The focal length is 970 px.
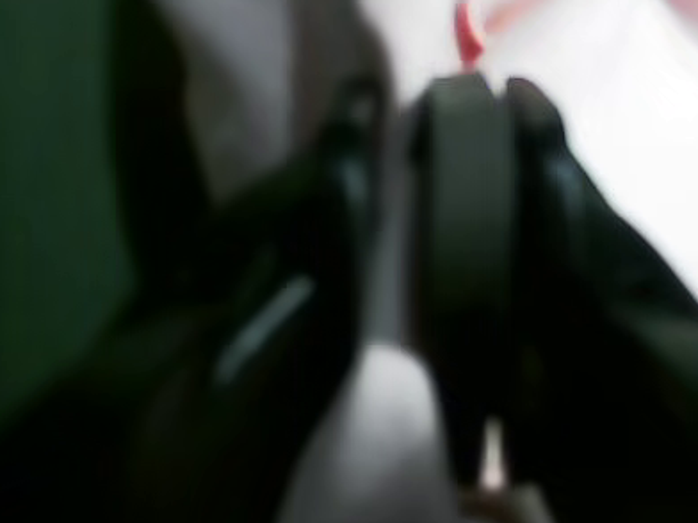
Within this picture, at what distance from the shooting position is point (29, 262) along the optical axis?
0.186 meters

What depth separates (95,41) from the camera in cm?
19.9

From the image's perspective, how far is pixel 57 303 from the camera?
18.6 cm

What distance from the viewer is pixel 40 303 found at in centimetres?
18.5

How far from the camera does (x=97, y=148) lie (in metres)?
0.194

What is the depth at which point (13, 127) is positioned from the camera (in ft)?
0.622
